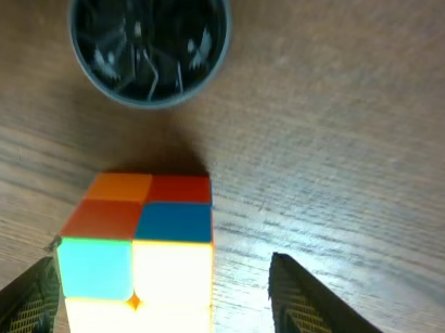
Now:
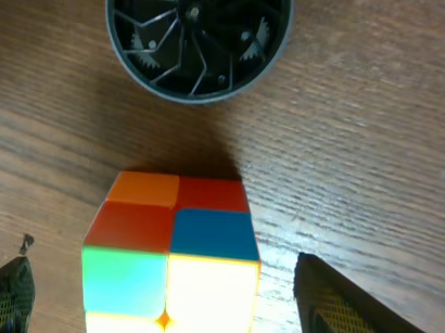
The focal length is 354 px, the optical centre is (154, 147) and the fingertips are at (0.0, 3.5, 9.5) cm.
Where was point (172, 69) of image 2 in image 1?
[129, 79]
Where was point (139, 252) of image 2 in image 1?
[110, 240]
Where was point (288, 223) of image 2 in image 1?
[255, 214]
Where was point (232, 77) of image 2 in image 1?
[182, 83]
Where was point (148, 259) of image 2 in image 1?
[118, 247]
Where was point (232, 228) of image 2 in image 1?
[194, 216]
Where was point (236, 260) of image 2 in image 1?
[192, 243]
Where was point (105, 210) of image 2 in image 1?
[82, 207]
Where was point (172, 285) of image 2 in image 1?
[138, 269]
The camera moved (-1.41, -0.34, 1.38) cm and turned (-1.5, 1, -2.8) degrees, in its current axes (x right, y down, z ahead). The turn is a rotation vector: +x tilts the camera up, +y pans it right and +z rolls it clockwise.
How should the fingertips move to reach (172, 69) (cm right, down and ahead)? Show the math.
Match in image 1: (129, 79)
Lens distortion: small
Without the rotation = (129, 79) rotated by (1.5, -1, 2.8) degrees = (126, 68)
Shift in x = 126 - 172 = -46 px
Pixels from centre = 126 - 154 = -28 px
Depth = (focal length * move right - pixels from centre * move ahead) / shift = (354 * (-1.41) - (-28) * 1.38) / (-46) = (-499.14 - (-38.64)) / (-46) = -460.5 / (-46) = 10.0 cm
Right of the camera = (x - centre x) * depth / focal length = (172 - 154) * 10.0 / 354 = 0.5 cm
Down from the camera = (y - centre y) * depth / focal length = (69 - 147) * 10.0 / 354 = -2.2 cm
Offset = (right, down, depth) - fingertips = (0.5, -2.2, 10.0) - (0.0, 3.5, 9.5) = (0.5, -5.7, 0.5) cm
Between the fingers? no
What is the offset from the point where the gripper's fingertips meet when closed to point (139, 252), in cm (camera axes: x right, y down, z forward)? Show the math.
Match in image 1: (110, 240)
Lens distortion: small
Without the rotation = (110, 240) rotated by (1.5, -1, 2.8) degrees = (100, 228)
Shift in x = 100 - 139 = -39 px
Pixels from centre = 100 - 154 = -54 px
Depth = (focal length * move right - pixels from centre * move ahead) / shift = (354 * (-1.41) - (-54) * 1.38) / (-39) = (-499.14 - (-74.52)) / (-39) = -424.62 / (-39) = 10.9 cm
Right of the camera = (x - centre x) * depth / focal length = (139 - 154) * 10.9 / 354 = -0.5 cm
Down from the camera = (y - centre y) * depth / focal length = (252 - 147) * 10.9 / 354 = 3.2 cm
Offset = (right, down, depth) - fingertips = (-0.5, 3.2, 10.9) - (0.0, 3.5, 9.5) = (-0.5, -0.3, 1.4) cm
Between the fingers? maybe
